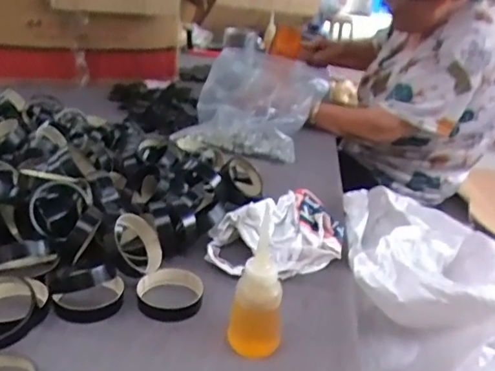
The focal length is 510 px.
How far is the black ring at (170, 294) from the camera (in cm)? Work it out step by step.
Endpoints: (136, 292), (203, 292)
Actual span ≈ 7.0 cm
Apparent span = 203 − 136 = 67 px
Depth = focal length × actual span ÷ apparent span = 510 × 7.0 ÷ 67 = 53.3 cm
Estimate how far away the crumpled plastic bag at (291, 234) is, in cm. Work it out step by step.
Endpoints: (207, 260), (338, 221)
Actual span ≈ 17.2 cm
Apparent span = √((338 − 207)² + (260 − 221)²) = 137 px
Depth = focal length × actual span ÷ apparent span = 510 × 17.2 ÷ 137 = 64.0 cm
